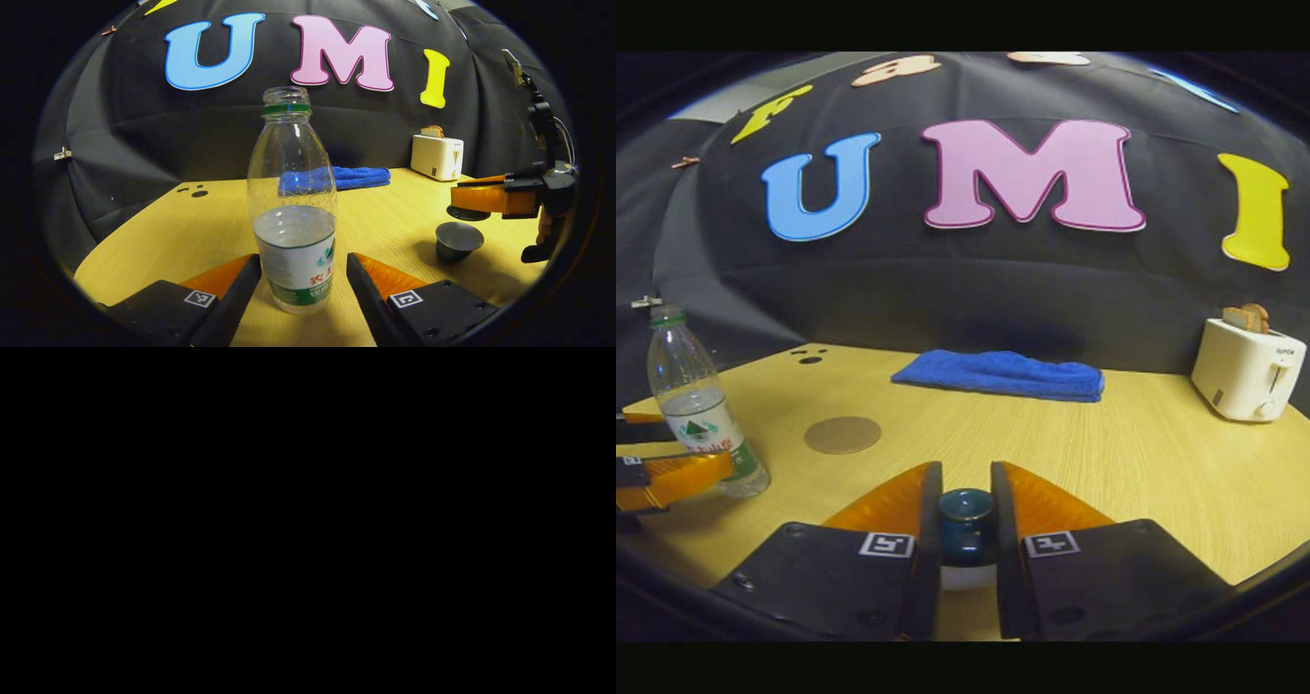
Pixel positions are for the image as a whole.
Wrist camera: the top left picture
which one closer to camera, the spot at (x=332, y=114) or the spot at (x=196, y=201)?
The spot at (x=196, y=201)
which one closer to camera, the spot at (x=394, y=144) or the spot at (x=323, y=91)?
The spot at (x=323, y=91)
which one closer to camera, the spot at (x=197, y=108) or the spot at (x=425, y=174)?
The spot at (x=197, y=108)
Determine the distance from the spot at (x=425, y=174) to the spot at (x=332, y=114). Roughly is fine. Don't use digits.
Seventeen inches
Tell me the distance from the camera to the spot at (x=335, y=44). Roughly is fine. Don't use digits.
Sixteen inches
dist the spot at (x=335, y=44) to the spot at (x=394, y=144)? Roughly is fine. Don't use digits.
Eighteen inches
From the spot at (x=196, y=201), how far is the spot at (x=197, y=108)? Roughly is fine. Don't use digits.
Twelve inches
